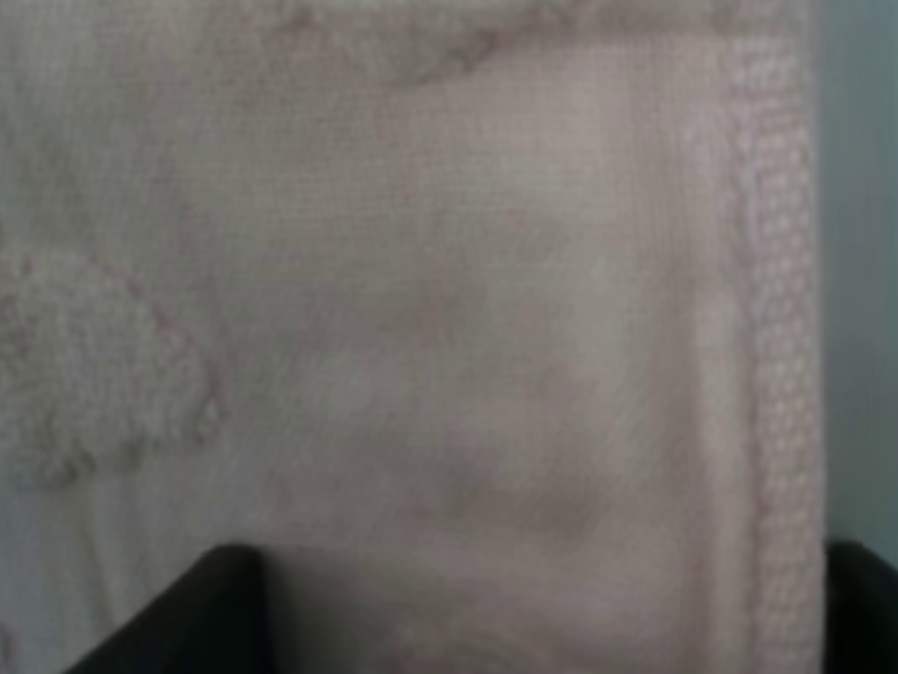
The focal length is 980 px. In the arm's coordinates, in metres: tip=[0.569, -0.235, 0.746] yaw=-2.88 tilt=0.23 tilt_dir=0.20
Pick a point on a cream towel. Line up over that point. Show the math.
Cream towel: pixel (443, 209)
Where the gripper would land: (525, 570)
Offset right in the picture ~ -0.009 m
Offset up in the picture ~ 0.046 m
Picture right, in the arm's axes = (cos(yaw), sin(yaw)) = (cos(-2.88), sin(-2.88)) = (-0.966, -0.259)
Picture up, in the arm's axes = (-sin(yaw), cos(yaw)) = (0.259, -0.966)
Move = offset right * picture right + offset up * picture up = -0.009 * (-0.966, -0.259) + 0.046 * (0.259, -0.966) = (0.021, -0.042) m
New position = tip + move = (0.569, -0.235) + (0.021, -0.042) = (0.590, -0.277) m
Distance to move = sqrt(0.021**2 + (-0.042)**2) = 0.047 m
Already lined up (within 0.02 m)? 0.047 >= 0.02, so no
